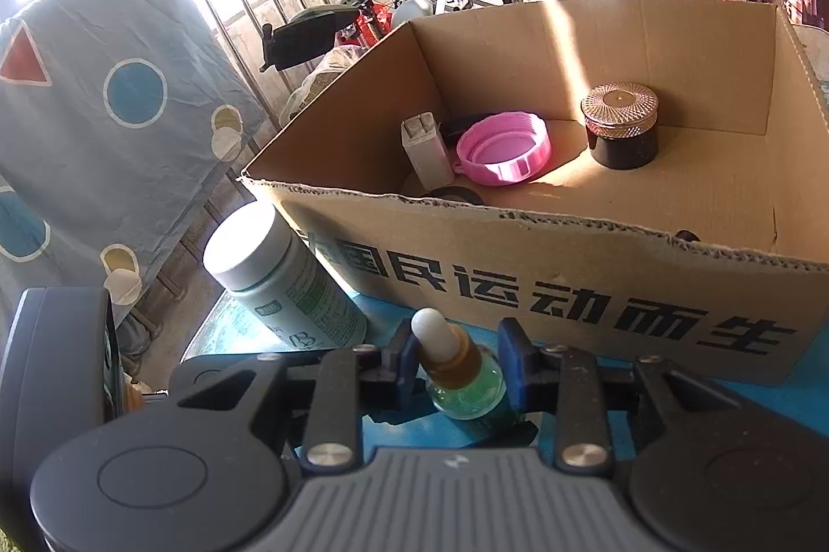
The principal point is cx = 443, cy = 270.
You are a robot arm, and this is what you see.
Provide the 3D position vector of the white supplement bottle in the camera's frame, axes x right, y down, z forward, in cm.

(-10.2, 1.5, 20.4)

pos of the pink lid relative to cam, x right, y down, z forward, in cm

(3.6, -8.1, 37.7)

